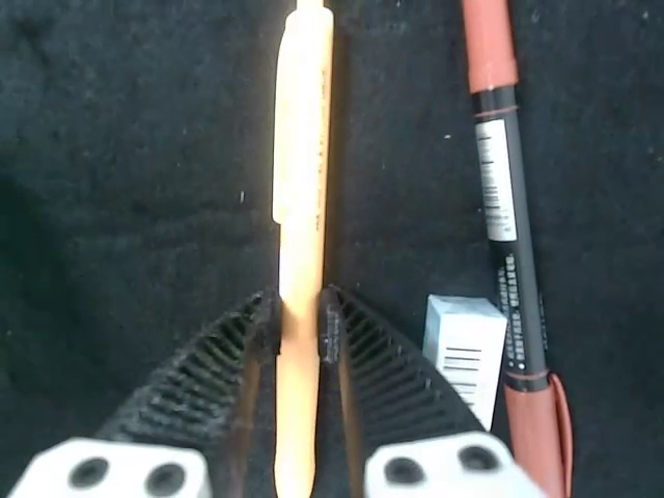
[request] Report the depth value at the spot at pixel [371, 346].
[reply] 109 mm
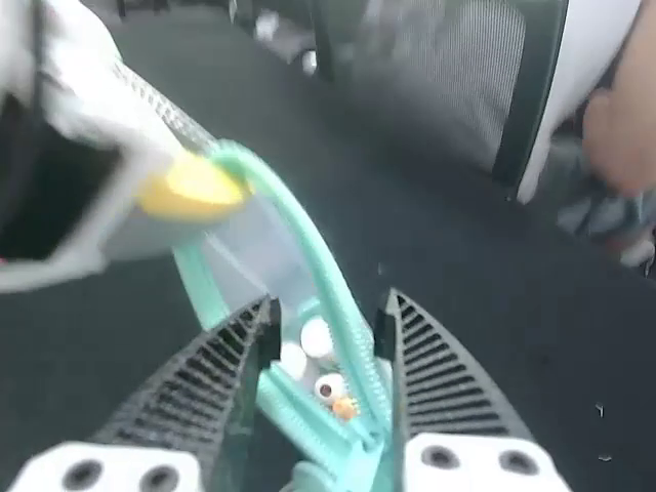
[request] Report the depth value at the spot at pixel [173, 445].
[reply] 80 mm
